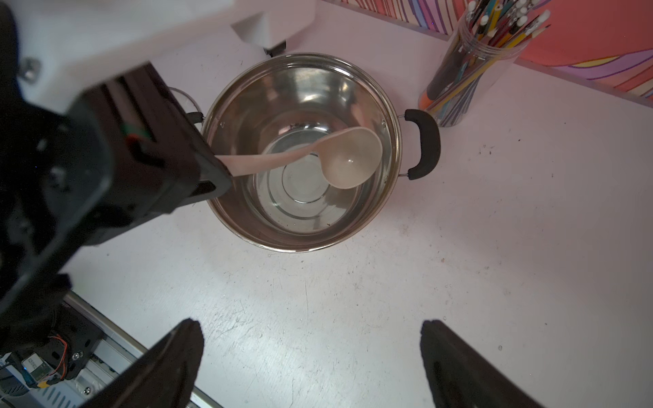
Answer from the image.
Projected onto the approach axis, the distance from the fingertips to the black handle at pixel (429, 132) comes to 8.8 inches.
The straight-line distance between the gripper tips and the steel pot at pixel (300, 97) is 14.1 inches.
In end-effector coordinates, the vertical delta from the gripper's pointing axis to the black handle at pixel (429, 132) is 1.4 inches up.
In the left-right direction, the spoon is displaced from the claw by 1.9 inches right.
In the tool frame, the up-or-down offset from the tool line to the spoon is 0.2 inches up.
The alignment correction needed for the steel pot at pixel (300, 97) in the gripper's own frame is 1.1 inches left and 2.6 inches up.
